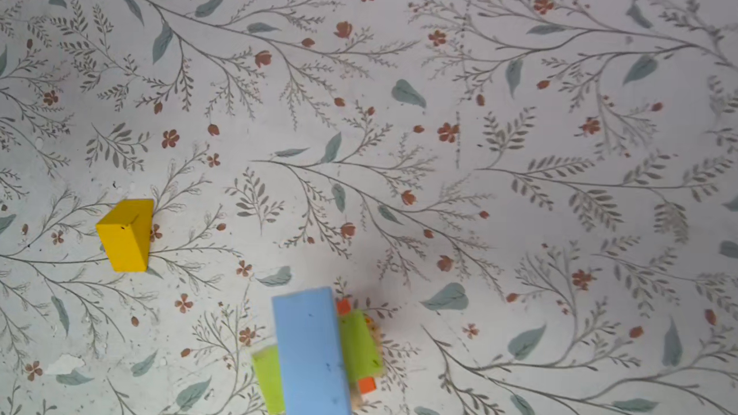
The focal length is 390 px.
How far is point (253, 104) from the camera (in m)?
0.336
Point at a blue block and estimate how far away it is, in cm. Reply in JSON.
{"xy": [306, 316], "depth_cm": 18.0}
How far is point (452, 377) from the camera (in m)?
0.279
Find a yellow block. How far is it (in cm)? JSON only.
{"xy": [125, 225], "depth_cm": 29.6}
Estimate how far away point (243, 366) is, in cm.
29.6
